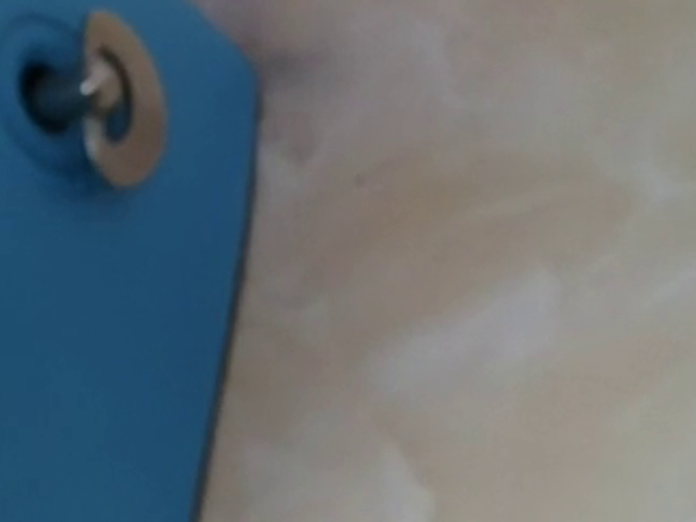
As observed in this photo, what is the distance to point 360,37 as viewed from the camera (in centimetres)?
15.6

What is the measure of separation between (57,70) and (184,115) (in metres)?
0.023

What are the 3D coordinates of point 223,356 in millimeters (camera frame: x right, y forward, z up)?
(-16, 140, -12)

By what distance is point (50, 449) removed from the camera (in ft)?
0.369

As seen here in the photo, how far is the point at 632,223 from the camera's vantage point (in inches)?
4.74

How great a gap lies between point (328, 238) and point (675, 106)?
46 mm

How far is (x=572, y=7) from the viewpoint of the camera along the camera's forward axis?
13.9cm

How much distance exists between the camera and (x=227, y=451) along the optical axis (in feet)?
0.435

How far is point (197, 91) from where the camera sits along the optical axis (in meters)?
0.146

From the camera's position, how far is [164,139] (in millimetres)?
138

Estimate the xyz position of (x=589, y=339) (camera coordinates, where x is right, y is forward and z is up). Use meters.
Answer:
(0.026, 0.116, -0.008)

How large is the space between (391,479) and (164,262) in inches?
1.52

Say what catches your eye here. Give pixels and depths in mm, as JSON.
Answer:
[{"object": "silver winding key", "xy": [117, 95], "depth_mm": 126}]

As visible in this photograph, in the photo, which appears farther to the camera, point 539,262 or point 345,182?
point 345,182

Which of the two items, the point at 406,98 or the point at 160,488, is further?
the point at 406,98

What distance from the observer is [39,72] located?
0.403ft

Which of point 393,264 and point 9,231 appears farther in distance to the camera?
point 393,264
